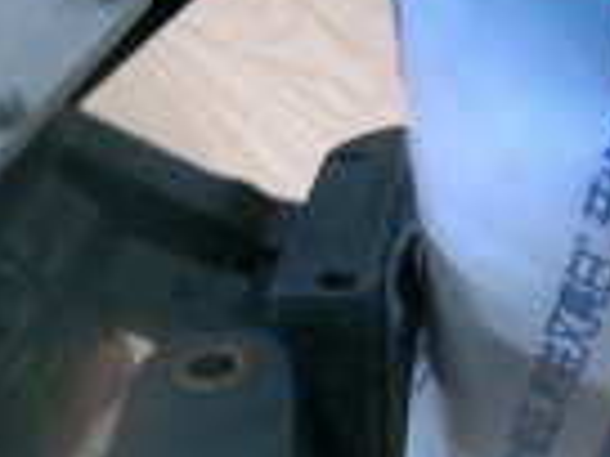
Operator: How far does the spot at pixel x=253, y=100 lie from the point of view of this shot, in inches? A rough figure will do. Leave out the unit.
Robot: 18
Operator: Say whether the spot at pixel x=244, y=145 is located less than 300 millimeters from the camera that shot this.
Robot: no
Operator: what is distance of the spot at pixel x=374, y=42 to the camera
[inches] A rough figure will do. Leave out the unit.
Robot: 17
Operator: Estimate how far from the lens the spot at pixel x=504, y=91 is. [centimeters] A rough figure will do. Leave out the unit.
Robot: 6
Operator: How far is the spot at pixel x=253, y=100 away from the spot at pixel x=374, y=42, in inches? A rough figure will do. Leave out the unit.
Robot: 3
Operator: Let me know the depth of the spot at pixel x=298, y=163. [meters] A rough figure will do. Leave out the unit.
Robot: 0.40
